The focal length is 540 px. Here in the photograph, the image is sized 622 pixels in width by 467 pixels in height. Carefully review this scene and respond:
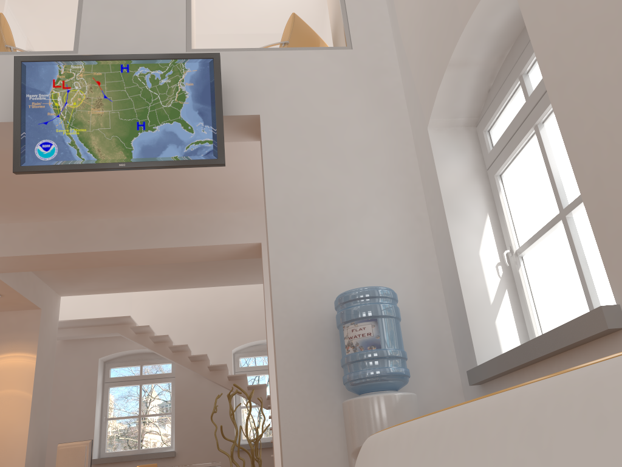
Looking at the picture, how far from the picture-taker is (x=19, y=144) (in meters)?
3.58

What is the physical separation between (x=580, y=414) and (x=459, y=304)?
290 cm

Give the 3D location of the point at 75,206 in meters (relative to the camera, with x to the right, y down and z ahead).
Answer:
(-2.56, -0.29, 5.84)

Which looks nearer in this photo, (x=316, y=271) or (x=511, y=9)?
(x=511, y=9)

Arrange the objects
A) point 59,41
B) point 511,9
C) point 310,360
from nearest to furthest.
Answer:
point 511,9, point 310,360, point 59,41

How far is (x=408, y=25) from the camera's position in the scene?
396cm

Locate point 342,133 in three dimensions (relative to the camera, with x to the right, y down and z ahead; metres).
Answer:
(0.23, -0.74, 3.96)

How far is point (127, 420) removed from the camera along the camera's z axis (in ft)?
35.9

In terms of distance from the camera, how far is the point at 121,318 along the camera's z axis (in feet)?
28.3

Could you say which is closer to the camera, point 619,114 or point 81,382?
point 619,114

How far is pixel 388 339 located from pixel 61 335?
24.5ft

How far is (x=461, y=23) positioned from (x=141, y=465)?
798 centimetres

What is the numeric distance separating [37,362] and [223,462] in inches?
133

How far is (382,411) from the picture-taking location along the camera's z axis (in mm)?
2755

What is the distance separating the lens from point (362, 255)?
3.59 meters

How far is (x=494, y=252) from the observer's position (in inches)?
131

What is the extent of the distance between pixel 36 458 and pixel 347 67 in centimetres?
665

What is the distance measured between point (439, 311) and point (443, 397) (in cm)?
53

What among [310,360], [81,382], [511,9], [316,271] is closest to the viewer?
[511,9]

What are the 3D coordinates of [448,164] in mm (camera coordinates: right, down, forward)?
(911, -456, 3566)

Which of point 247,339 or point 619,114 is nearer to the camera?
point 619,114

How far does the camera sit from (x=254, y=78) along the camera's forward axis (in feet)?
13.5

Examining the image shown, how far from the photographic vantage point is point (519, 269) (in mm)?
3180
